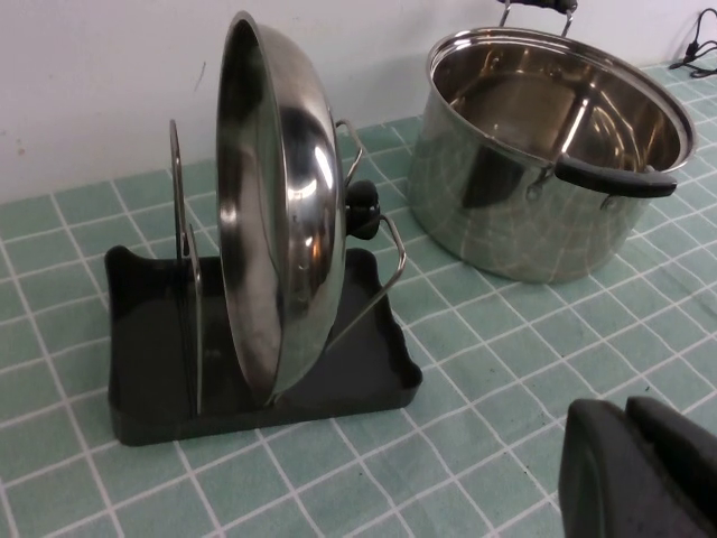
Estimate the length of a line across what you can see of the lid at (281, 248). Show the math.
Real size ≈ 20.0 cm
Endpoints: (275, 31), (286, 388)
Size in the image = √((286 - 275)² + (388 - 31)²) = 357 px
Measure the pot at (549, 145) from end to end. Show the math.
Real size ≈ 21.9 cm
Endpoints: (419, 137), (674, 180)
Size in the image = √((674 - 419)² + (180 - 137)²) = 259 px
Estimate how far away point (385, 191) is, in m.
0.69
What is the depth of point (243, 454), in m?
0.45
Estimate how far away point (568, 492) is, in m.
0.11
